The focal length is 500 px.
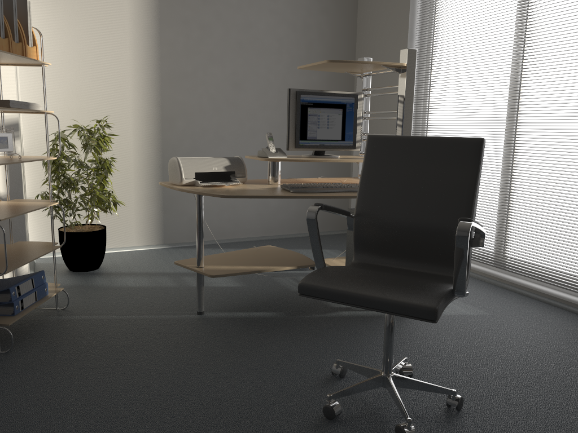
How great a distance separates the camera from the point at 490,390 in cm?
210

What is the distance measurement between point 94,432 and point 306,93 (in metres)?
2.15

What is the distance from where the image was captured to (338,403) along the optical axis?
1876 millimetres

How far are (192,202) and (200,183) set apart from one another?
1.69 m

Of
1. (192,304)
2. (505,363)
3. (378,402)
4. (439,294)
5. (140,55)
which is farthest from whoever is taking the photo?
(140,55)

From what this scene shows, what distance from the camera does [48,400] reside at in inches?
76.6

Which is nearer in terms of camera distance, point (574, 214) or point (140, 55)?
point (574, 214)

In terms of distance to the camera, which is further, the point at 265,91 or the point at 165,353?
the point at 265,91

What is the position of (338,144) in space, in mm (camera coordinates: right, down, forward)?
(316, -465, 3207)

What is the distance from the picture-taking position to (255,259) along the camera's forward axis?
3027 mm

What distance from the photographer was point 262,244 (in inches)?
184

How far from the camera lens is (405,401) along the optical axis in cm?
200

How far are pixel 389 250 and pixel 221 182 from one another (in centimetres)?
123

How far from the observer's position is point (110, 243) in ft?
14.0

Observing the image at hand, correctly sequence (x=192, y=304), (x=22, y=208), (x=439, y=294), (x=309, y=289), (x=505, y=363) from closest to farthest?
(x=439, y=294)
(x=309, y=289)
(x=505, y=363)
(x=22, y=208)
(x=192, y=304)

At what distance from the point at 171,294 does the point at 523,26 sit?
9.68ft

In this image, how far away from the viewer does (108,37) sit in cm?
400

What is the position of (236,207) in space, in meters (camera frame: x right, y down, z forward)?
(-0.49, -0.09, 4.72)

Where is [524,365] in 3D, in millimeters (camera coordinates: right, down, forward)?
(1097, 696, 2335)

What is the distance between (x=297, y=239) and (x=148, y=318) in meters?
2.33

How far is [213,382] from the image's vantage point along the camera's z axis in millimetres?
2112

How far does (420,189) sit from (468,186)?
187mm
